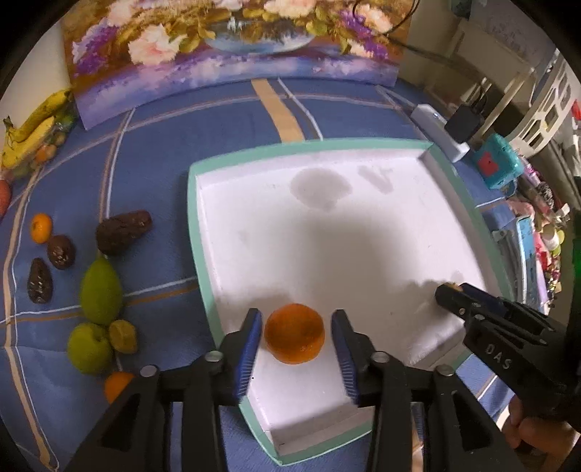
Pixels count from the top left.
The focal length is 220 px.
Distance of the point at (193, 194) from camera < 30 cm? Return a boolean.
True
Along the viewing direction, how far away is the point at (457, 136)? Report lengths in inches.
9.6 in.
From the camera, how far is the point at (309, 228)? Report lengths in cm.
18.2 cm.
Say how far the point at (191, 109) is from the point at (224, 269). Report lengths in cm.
22.3 cm.
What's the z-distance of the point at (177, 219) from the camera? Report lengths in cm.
16.9 cm.
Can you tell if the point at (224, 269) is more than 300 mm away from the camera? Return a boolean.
False
